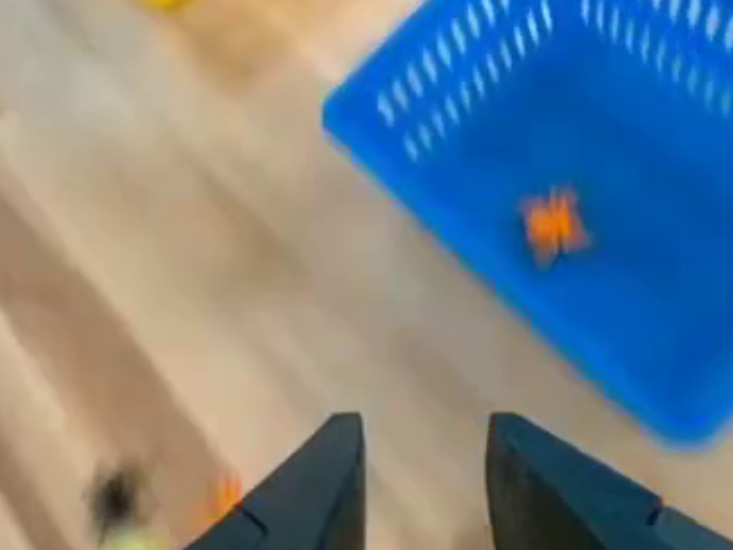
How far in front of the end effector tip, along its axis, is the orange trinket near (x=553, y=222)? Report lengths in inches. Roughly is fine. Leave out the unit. 6
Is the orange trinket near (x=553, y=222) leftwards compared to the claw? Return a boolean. false
